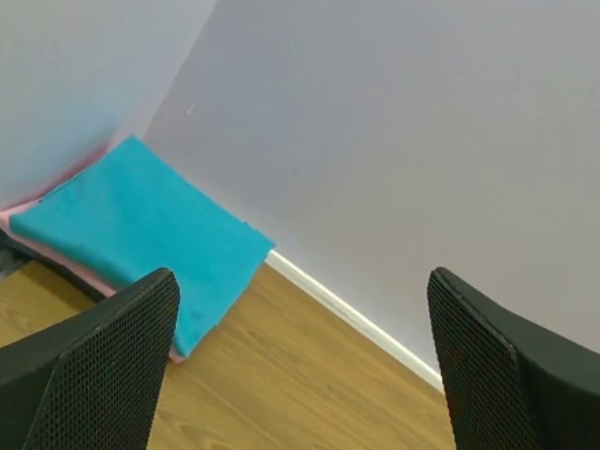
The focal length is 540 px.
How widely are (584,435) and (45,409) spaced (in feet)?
0.246

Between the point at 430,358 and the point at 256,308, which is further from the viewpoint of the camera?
the point at 430,358

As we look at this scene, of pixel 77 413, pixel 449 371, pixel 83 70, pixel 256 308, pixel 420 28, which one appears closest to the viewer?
pixel 77 413

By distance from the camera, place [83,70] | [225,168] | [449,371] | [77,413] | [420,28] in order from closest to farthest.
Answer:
[77,413]
[449,371]
[83,70]
[420,28]
[225,168]

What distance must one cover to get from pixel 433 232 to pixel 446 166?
0.098 metres

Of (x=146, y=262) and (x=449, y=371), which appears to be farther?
(x=146, y=262)

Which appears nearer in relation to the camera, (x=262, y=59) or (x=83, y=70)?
(x=83, y=70)

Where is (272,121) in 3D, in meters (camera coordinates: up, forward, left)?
(0.141, 0.733, 0.037)

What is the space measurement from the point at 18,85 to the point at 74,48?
0.064 metres

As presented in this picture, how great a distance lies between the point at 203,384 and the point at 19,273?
0.214 m

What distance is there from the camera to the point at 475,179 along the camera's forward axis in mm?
695

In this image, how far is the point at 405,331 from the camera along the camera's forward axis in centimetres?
82.3

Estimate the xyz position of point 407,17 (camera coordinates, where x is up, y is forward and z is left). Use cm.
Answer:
(24.9, 63.2, -12.8)

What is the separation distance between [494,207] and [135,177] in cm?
45.7

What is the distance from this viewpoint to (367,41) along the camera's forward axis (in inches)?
25.85

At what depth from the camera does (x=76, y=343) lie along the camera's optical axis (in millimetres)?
94

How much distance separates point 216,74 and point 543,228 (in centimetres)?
48.3

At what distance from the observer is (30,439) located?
0.258 ft

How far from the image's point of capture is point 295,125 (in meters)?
0.727

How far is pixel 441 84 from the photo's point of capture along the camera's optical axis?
655 mm

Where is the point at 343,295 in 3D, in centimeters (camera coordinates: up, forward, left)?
(-10.8, 82.3, -6.8)

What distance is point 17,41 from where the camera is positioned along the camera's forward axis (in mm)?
404

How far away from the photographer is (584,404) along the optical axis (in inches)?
2.45
